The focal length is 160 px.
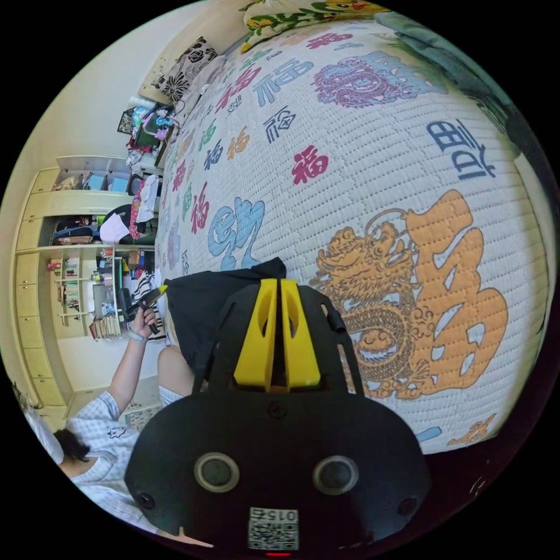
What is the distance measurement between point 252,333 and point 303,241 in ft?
0.41

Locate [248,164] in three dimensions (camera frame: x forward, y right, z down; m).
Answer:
(0.223, -0.046, -0.198)

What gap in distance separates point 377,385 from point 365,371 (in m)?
0.02

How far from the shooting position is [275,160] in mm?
186

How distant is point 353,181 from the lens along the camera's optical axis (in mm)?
127

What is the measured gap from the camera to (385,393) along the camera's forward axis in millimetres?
116

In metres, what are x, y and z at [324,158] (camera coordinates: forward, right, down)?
(0.142, 0.053, -0.138)

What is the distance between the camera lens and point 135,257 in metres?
1.89

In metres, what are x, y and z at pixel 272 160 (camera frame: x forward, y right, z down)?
(0.190, -0.005, -0.175)

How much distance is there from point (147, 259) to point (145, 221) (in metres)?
1.12

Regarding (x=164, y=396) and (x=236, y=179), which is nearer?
(x=236, y=179)

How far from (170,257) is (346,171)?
0.64 meters

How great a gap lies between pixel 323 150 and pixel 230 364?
213 millimetres

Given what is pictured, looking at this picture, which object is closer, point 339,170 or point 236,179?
point 339,170

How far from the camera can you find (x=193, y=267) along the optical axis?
0.37 meters

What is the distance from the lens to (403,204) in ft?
0.33

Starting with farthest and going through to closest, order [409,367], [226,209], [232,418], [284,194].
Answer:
[226,209] → [284,194] → [409,367] → [232,418]

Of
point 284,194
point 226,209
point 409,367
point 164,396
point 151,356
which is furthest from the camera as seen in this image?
point 151,356

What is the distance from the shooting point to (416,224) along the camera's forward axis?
97 millimetres

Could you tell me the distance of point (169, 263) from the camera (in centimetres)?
57.2

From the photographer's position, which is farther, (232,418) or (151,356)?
(151,356)

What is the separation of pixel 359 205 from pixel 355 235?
0.03m

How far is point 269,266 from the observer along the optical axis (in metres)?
0.20
